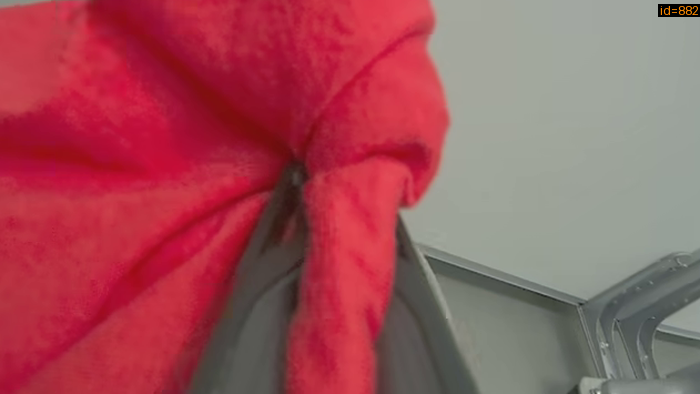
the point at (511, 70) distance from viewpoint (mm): 529
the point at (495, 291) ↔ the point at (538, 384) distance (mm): 136
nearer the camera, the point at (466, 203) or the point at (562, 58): point at (562, 58)
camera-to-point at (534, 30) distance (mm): 490
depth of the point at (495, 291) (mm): 827
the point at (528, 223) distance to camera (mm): 726
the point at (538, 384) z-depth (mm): 776
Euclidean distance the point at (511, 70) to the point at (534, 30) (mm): 49
